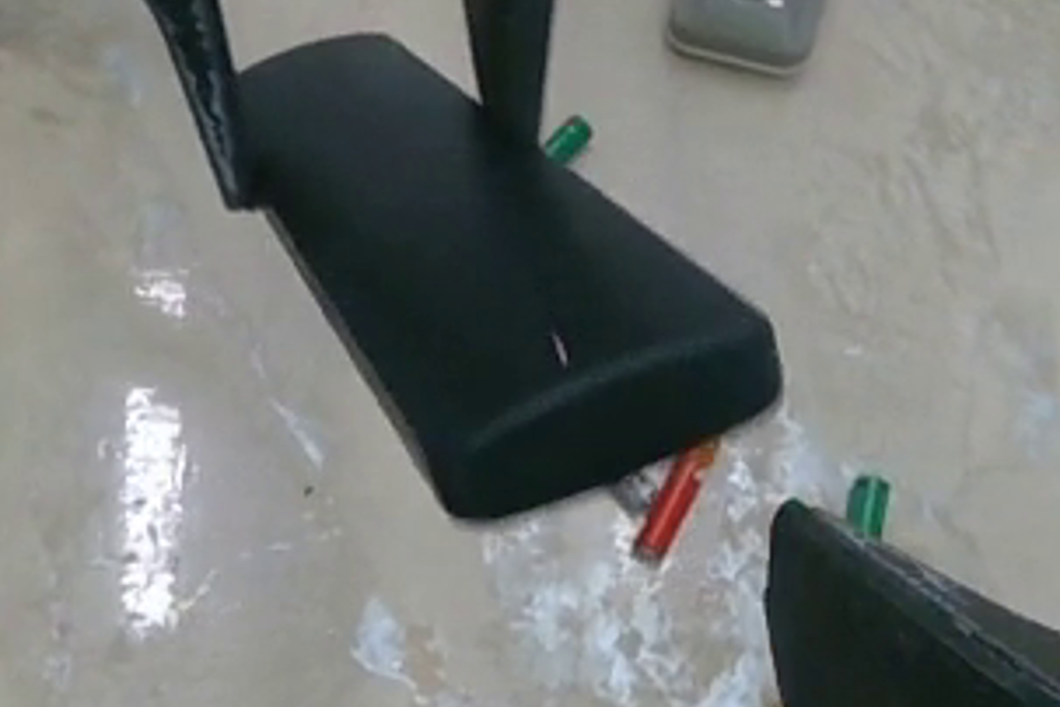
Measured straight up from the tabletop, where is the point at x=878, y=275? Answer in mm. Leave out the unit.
0
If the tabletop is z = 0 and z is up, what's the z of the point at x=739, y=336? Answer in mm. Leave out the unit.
275
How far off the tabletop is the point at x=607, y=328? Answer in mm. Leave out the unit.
271
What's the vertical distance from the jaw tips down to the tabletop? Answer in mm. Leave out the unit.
258
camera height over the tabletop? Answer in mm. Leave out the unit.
403
